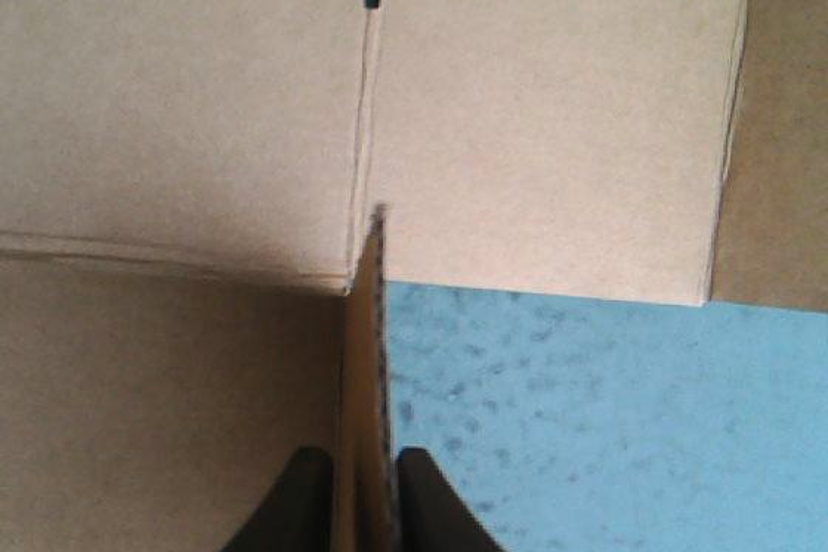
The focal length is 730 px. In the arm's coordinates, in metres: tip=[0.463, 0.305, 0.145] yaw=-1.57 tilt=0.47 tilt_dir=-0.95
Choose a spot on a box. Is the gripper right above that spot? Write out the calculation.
Box: pixel (104, 120)
Spot straight below the gripper: (269, 423)
Error right in the image ≈ -0.036 m
Error up in the image ≈ 0.068 m
Image right, in the arm's axes = (cos(yaw), sin(yaw)) = (cos(-1.57), sin(-1.57)) = (0.001, -1.000)
Image up, in the arm's axes = (-sin(yaw), cos(yaw)) = (1.000, 0.001)
Move = error right × image right + error up × image up = -0.036 × (0.001, -1.000) + 0.068 × (1.000, 0.001) = (0.068, 0.036) m
Goal = tip + move = (0.463, 0.305) + (0.068, 0.036) = (0.531, 0.341) m
Length of the move = √(0.068² + 0.036²) = 0.077 m
Lined up (within 0.02 m)? 0.077 ≥ 0.02, so no
